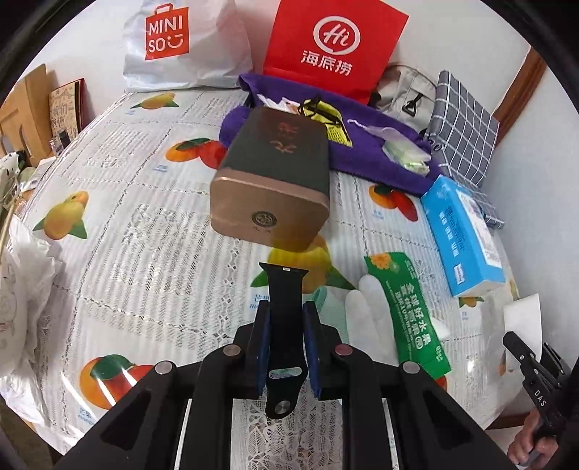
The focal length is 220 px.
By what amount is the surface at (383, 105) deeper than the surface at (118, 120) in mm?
165 mm
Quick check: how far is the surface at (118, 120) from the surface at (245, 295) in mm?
329 mm
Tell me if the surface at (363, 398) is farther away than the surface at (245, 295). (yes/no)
no
